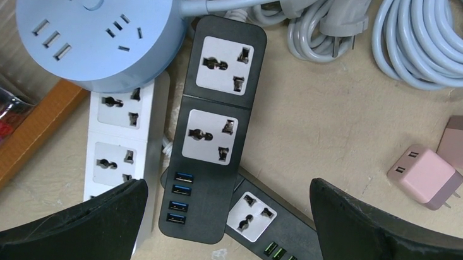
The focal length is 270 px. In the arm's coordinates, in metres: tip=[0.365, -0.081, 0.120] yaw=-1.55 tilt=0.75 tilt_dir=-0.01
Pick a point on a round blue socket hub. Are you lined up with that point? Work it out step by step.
Round blue socket hub: at (99, 29)
Going straight down, the gripper lands at: (228, 169)
Gap right in the image ≈ -0.081 m
Gap up in the image ≈ 0.092 m
Image right, in the arm's axes = (cos(yaw), sin(yaw)) = (cos(-1.55), sin(-1.55)) = (0.021, -1.000)
Image up, in the arm's axes = (-sin(yaw), cos(yaw)) = (1.000, 0.021)
Move = gap right × image right + gap up × image up = -0.081 × (0.021, -1.000) + 0.092 × (1.000, 0.021) = (0.090, 0.083) m
Target = tip + move = (0.365, -0.081) + (0.090, 0.083) = (0.455, 0.002) m
Distance to move = √(0.090² + 0.083²) = 0.122 m
Lined up (within 0.02 m)? 0.122 ≥ 0.02, so no
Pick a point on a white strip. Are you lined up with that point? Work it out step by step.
White strip: at (118, 130)
Going straight down, the gripper lands at: (228, 169)
Gap right in the image ≈ -0.084 m
Gap up in the image ≈ 0.027 m
Image right, in the arm's axes = (cos(yaw), sin(yaw)) = (cos(-1.55), sin(-1.55)) = (0.021, -1.000)
Image up, in the arm's axes = (-sin(yaw), cos(yaw)) = (1.000, 0.021)
Move = gap right × image right + gap up × image up = -0.084 × (0.021, -1.000) + 0.027 × (1.000, 0.021) = (0.025, 0.085) m
Target = tip + move = (0.365, -0.081) + (0.025, 0.085) = (0.390, 0.004) m
Distance to move = √(0.025² + 0.085²) = 0.089 m
Lined up (within 0.02 m)? 0.089 ≥ 0.02, so no
